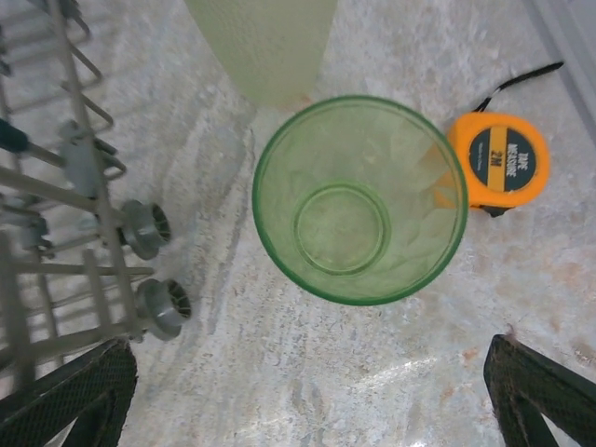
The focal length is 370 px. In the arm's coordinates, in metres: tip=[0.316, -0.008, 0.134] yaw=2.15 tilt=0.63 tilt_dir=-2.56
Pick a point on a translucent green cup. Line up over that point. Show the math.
Translucent green cup: pixel (360, 193)
Going straight down, the gripper lands at: (309, 318)
Error right in the image ≈ 0.032 m
Error up in the image ≈ 0.077 m
Image right, in the arm's axes = (cos(yaw), sin(yaw)) = (cos(2.15), sin(2.15)) = (-0.547, 0.837)
Image up, in the arm's axes = (-sin(yaw), cos(yaw)) = (-0.837, -0.547)
Move = error right × image right + error up × image up = 0.032 × (-0.547, 0.837) + 0.077 × (-0.837, -0.547) = (-0.082, -0.015) m
Goal = tip + move = (0.316, -0.008) + (-0.082, -0.015) = (0.234, -0.023) m
Distance to move = √((-0.082)² + (-0.015)²) = 0.083 m
Lined up before the move (within 0.02 m)? 0.083 ≥ 0.02, so no
